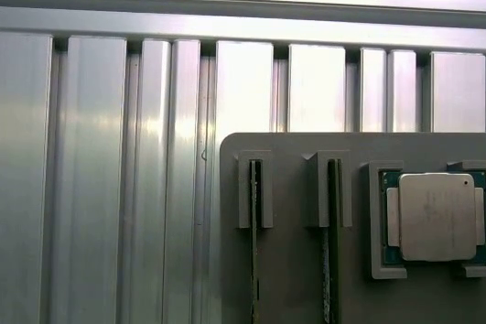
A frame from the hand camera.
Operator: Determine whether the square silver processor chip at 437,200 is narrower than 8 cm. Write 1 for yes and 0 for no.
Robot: 1
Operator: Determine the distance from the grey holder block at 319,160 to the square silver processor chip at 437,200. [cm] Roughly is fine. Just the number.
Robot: 6
